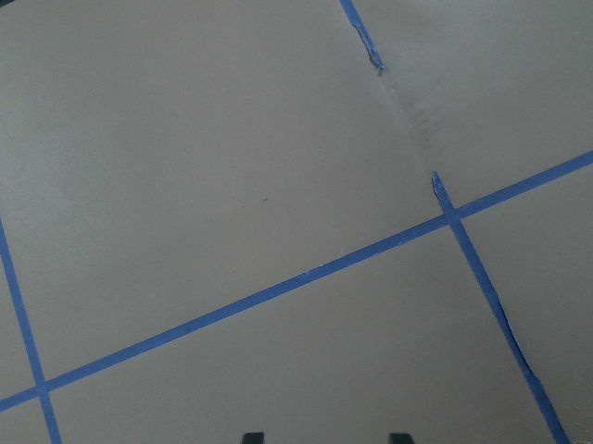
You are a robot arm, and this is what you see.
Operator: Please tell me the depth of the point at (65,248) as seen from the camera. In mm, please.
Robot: About 418 mm.
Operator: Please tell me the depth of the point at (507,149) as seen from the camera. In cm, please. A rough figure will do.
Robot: About 37 cm.
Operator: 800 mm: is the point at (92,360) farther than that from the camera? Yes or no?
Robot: No.
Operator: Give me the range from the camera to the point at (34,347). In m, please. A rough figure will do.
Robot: About 0.41 m.
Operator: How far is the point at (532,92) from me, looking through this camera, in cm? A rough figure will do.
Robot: About 38 cm.
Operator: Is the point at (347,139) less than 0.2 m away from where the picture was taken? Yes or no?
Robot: No.
